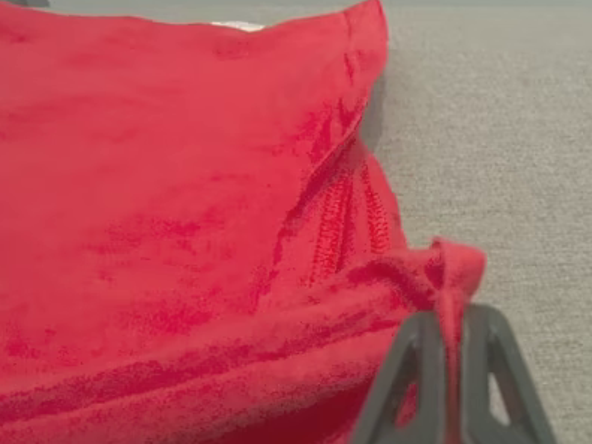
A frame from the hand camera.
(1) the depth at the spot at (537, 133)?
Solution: 27.9 centimeters
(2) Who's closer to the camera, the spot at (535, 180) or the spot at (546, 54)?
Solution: the spot at (535, 180)
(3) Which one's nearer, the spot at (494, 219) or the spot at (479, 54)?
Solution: the spot at (494, 219)
